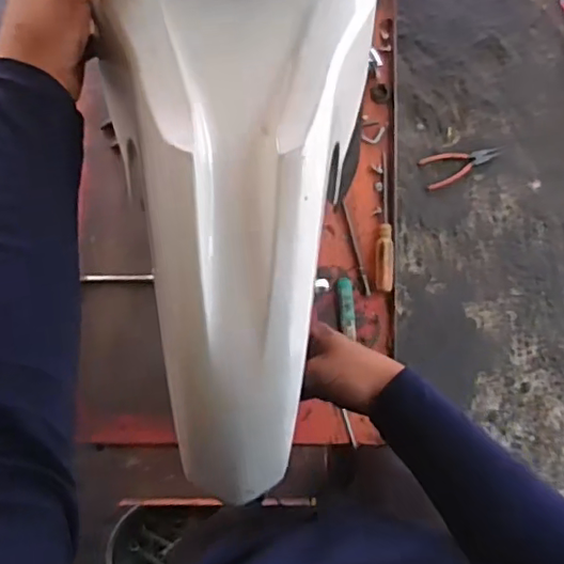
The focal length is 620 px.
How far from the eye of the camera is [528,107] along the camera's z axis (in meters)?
1.551

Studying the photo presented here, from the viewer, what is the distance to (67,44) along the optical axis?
1.302 feet

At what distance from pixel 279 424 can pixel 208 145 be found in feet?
0.673

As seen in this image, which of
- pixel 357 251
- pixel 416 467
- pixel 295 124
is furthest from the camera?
pixel 357 251

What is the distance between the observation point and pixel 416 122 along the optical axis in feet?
5.097

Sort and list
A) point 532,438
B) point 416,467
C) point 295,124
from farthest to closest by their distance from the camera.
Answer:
point 532,438, point 416,467, point 295,124

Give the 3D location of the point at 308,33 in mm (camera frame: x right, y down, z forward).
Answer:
(18, -167, 415)

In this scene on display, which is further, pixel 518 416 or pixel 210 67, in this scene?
pixel 518 416

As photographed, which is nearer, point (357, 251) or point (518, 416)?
point (357, 251)

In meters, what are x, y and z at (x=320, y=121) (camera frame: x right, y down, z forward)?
(0.026, -0.106, 0.409)

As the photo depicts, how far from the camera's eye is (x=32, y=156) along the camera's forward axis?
0.391 m

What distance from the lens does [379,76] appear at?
1.091 m

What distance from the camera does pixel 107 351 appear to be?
3.581 ft

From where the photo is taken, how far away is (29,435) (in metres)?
0.336

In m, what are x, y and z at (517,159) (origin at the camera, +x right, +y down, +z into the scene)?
(0.594, -0.308, 1.554)

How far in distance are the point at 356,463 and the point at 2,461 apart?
79.5cm

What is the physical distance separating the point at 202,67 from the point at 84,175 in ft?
2.216

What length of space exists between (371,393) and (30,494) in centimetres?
29.5

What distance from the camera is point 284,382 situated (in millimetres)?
441

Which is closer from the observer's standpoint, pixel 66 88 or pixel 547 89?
pixel 66 88

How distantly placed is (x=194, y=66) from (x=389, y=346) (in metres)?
0.742

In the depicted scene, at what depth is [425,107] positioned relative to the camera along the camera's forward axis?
5.089 ft

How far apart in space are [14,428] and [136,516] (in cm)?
114.2
